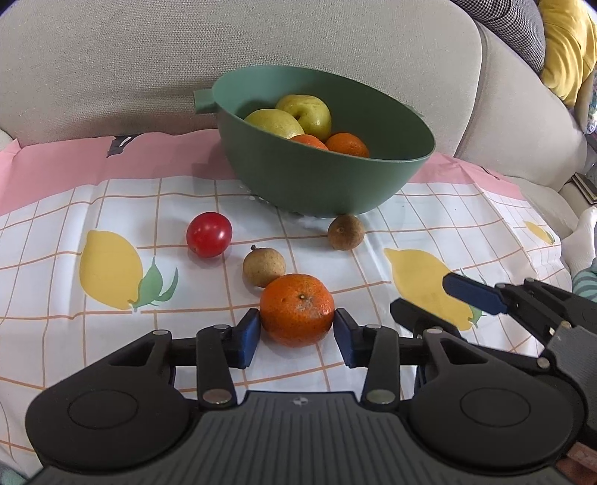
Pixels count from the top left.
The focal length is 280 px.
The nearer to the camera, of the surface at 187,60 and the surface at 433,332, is the surface at 433,332.
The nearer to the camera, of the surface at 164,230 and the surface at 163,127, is the surface at 164,230.
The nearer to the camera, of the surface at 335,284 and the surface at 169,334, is the surface at 169,334.
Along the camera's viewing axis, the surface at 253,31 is 243 mm out.
